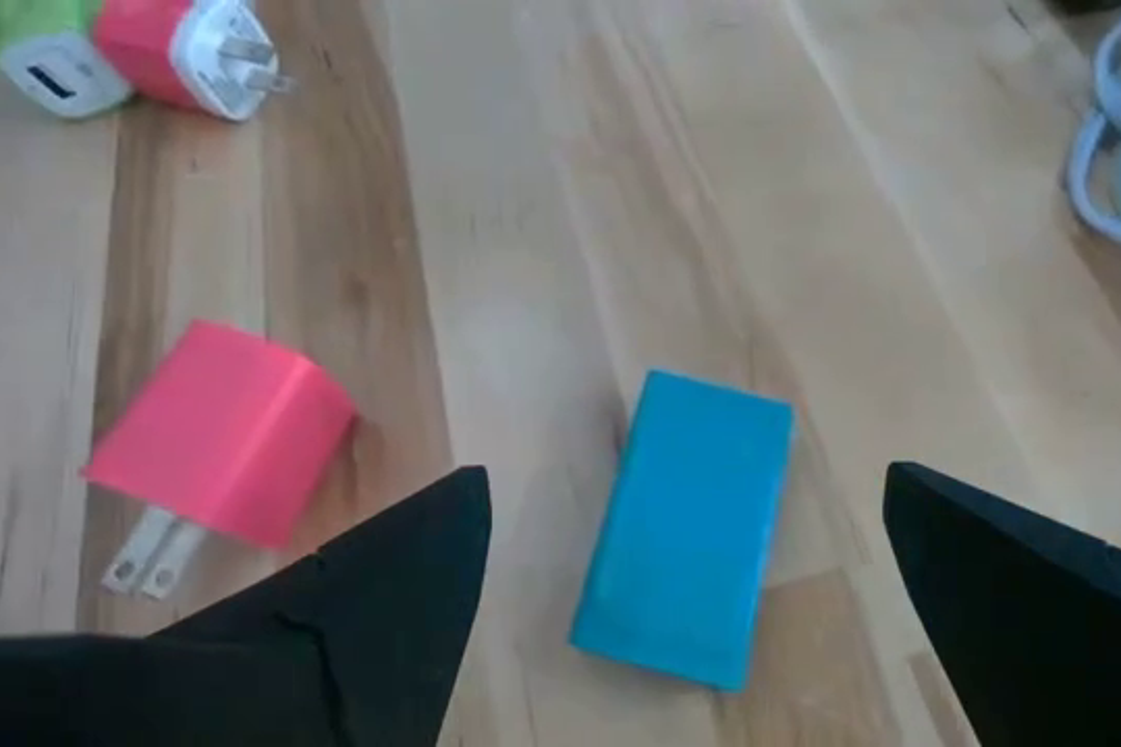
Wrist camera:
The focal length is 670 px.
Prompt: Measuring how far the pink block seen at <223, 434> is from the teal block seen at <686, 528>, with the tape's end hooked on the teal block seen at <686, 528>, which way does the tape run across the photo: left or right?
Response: Left

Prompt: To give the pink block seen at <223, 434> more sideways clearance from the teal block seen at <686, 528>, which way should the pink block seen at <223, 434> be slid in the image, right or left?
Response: Left

